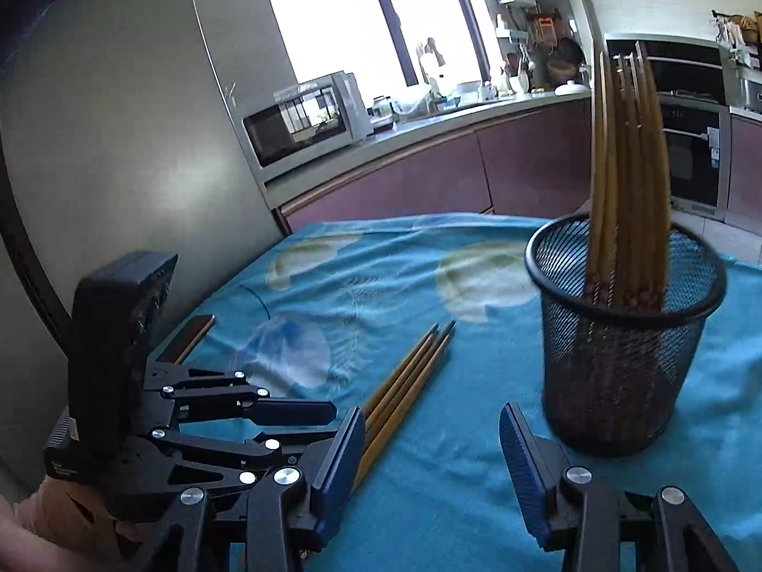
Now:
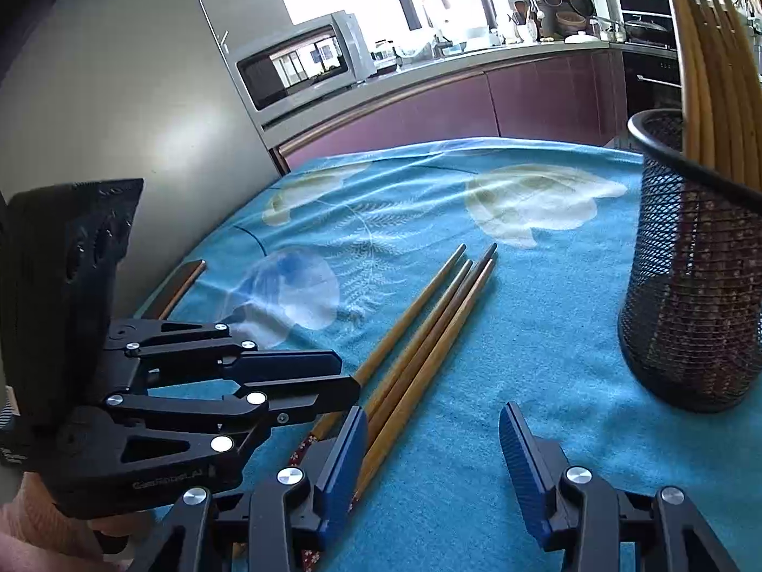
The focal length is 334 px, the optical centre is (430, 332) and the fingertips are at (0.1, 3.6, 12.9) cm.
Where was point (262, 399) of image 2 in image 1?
[277, 445]
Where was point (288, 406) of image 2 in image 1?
[296, 451]
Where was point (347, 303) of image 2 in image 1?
[336, 367]
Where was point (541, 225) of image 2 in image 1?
[495, 301]
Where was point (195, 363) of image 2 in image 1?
[218, 405]
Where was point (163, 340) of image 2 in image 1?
[191, 384]
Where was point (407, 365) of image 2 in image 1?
[378, 418]
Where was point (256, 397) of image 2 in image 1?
[272, 443]
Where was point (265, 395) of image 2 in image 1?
[279, 442]
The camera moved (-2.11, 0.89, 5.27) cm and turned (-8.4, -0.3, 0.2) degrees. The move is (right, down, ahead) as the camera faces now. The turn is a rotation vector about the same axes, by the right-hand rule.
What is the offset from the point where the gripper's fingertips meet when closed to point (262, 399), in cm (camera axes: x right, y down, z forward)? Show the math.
In image 1: (277, 445)
Lens distortion: too large to triangulate
Depth ≈ 11.3 cm
Right of the camera ≈ -6.3 cm
Down from the camera ≈ 2.5 cm
From the fingertips = (right, down, depth) - fingertips = (-6.3, 2.5, 11.3) - (0.1, 3.6, 12.9) = (-6.4, -1.1, -1.6) cm
Between the fingers? no
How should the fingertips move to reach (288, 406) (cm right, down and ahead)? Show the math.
In image 1: (296, 451)
Lens distortion: too large to triangulate
Depth ≈ 12.2 cm
Right of the camera ≈ -5.6 cm
Down from the camera ≈ 3.0 cm
From the fingertips = (right, down, depth) - fingertips = (-5.6, 3.0, 12.2) - (0.1, 3.6, 12.9) = (-5.7, -0.6, -0.7) cm
Between the fingers? no
